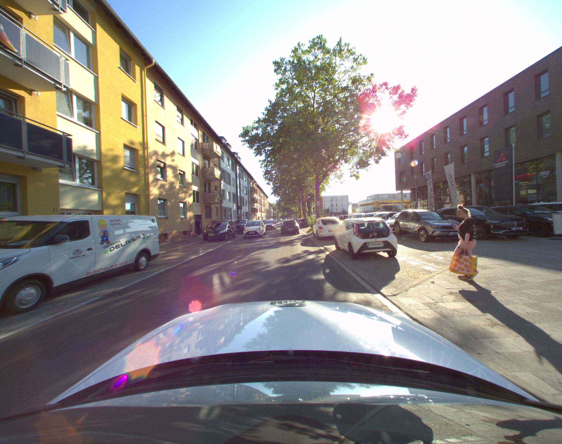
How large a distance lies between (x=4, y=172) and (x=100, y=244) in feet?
16.3

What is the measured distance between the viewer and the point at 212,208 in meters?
27.0

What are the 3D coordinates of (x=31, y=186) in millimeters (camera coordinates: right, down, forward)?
(-9033, -1273, 8018)

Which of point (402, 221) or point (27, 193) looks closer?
point (27, 193)

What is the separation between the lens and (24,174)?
7.80m

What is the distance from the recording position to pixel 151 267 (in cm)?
836

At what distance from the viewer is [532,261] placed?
19.8ft

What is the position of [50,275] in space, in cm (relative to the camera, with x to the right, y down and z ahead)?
(-486, 111, 470)

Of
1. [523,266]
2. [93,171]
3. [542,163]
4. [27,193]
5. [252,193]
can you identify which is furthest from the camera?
[252,193]

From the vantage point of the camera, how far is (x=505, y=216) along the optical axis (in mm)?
10438

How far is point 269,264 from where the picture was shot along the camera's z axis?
7.79m

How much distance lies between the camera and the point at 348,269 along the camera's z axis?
22.0 ft

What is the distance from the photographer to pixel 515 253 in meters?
7.13

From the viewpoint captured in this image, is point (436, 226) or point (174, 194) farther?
point (174, 194)

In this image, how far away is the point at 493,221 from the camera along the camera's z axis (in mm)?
10180

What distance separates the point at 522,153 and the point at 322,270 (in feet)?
78.0

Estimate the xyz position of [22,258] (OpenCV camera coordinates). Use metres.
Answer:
(-4.95, 0.68, 4.27)

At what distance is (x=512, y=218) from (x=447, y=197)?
21589mm

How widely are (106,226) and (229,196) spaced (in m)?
30.6

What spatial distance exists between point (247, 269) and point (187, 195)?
52.5 ft

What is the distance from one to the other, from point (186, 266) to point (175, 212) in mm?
11468

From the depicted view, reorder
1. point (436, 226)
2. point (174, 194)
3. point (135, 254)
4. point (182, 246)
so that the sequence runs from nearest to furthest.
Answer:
1. point (135, 254)
2. point (436, 226)
3. point (182, 246)
4. point (174, 194)

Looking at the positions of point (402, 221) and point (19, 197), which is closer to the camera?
point (19, 197)
